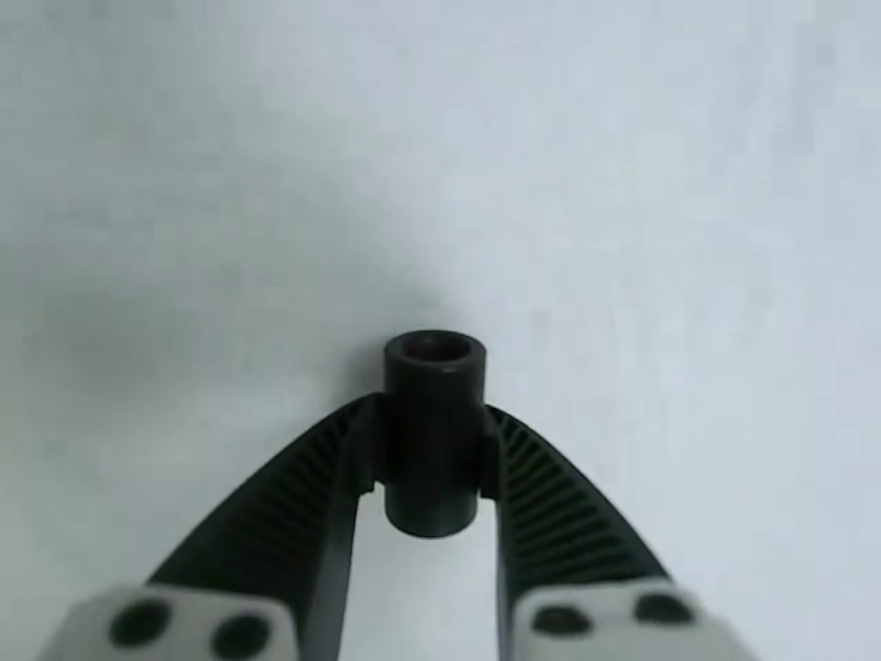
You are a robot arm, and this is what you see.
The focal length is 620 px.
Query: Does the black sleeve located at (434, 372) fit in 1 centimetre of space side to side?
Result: Nope
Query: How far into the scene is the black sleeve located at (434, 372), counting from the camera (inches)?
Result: 4 inches
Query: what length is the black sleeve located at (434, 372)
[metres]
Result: 0.04 metres
